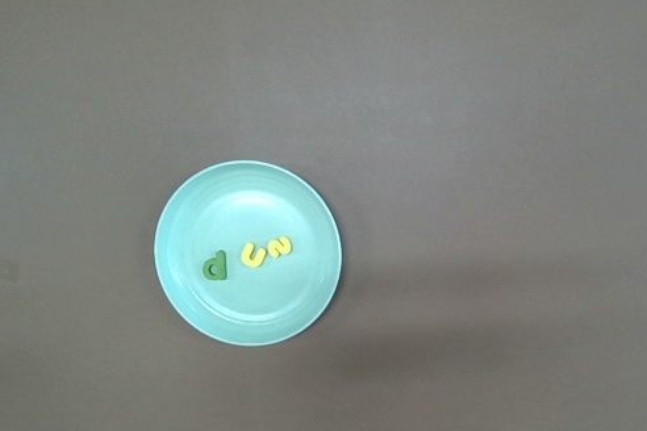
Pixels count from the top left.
Measured across, the mint-green plate at [258, 297] comes to 20 cm.
